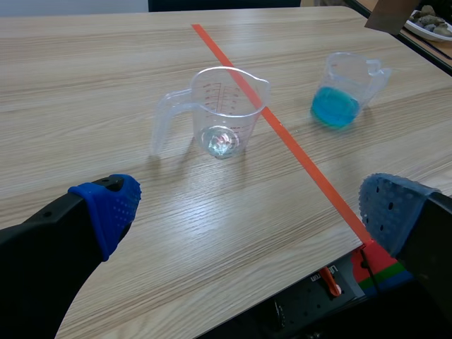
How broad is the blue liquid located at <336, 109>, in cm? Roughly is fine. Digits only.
7

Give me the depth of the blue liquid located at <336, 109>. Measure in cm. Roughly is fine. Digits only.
43

